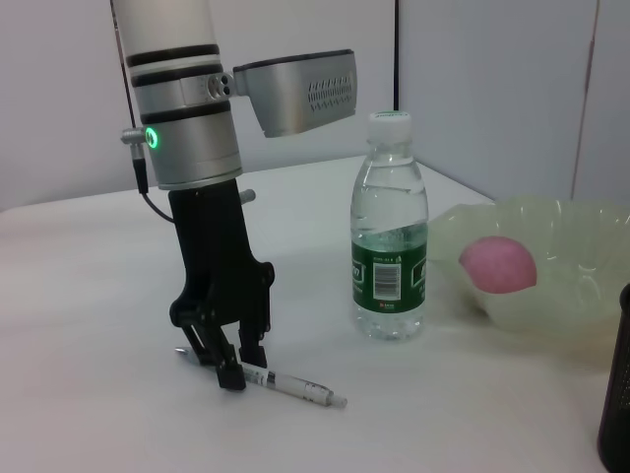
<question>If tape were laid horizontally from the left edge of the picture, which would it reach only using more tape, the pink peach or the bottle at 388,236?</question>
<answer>the pink peach</answer>
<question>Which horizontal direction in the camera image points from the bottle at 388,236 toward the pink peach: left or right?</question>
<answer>right</answer>
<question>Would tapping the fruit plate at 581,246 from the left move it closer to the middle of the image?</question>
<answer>no</answer>
